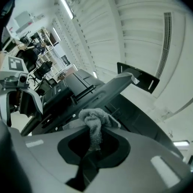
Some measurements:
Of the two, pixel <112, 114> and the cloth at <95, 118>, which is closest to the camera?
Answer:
cloth at <95, 118>
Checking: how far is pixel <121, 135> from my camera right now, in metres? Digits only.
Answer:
0.059
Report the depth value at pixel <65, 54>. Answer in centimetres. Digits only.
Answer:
365.9
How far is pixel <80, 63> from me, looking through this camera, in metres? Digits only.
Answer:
3.624
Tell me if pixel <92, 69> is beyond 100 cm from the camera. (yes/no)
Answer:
Yes
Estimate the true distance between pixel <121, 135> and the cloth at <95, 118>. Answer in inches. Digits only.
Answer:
1.9
